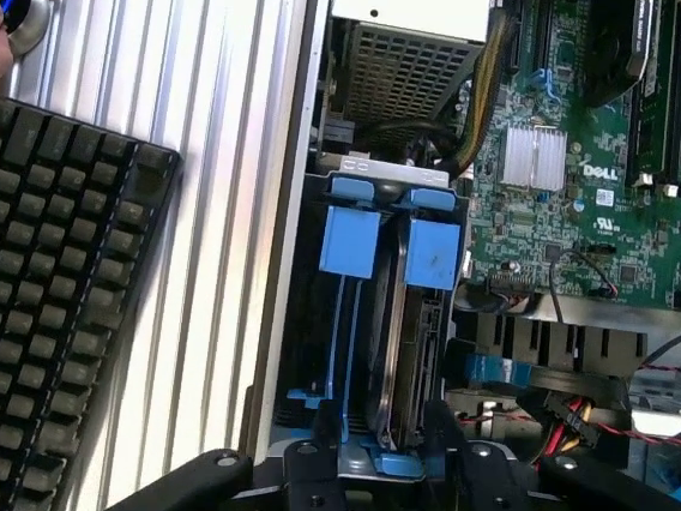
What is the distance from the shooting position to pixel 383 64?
0.214 meters

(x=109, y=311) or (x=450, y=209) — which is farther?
(x=109, y=311)

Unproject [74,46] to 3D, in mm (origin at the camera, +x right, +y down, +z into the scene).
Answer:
(-194, -153, 350)

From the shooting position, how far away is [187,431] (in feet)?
1.096

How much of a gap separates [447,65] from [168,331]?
0.254 m

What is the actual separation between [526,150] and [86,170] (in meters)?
0.297

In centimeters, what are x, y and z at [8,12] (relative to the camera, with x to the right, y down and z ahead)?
(-22.4, -16.4, 32.6)

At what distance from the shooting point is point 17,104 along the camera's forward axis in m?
0.316

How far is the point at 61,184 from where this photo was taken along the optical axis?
30.5cm

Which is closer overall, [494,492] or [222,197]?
[494,492]

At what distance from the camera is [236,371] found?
0.339 meters

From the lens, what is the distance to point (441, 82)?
22.4 centimetres

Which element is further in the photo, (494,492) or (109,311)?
(109,311)

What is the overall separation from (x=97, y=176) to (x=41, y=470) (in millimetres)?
188

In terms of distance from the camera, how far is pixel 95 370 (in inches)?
12.00

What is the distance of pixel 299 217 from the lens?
192 millimetres

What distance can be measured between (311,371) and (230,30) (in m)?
0.273

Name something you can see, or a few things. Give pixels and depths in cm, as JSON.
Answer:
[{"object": "round knob", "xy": [22, 7], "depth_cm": 33.0}, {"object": "disk", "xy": [409, 338], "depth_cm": 19.0}]
